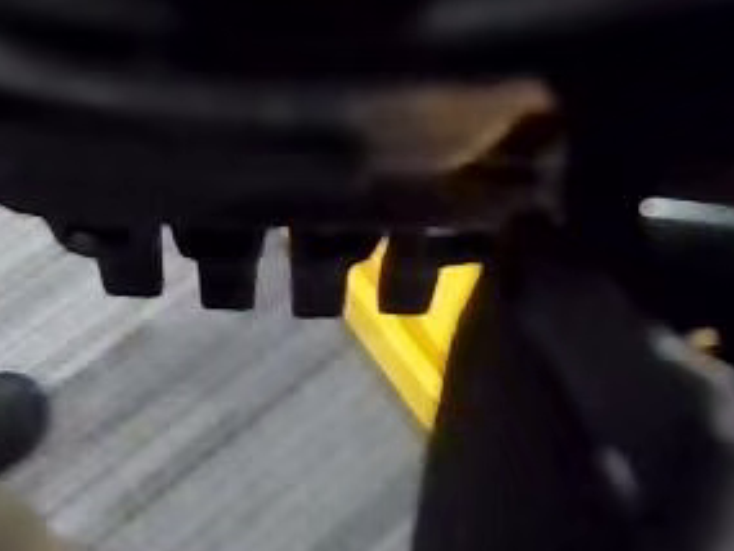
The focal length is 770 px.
Give me the range from the camera to pixel (263, 343). Answer: 57.7 centimetres.
Checking: how far is pixel (444, 153) from pixel (580, 392)? Answer: 1.9 centimetres.
distance camera pixel (248, 384) Answer: 56.9 centimetres.
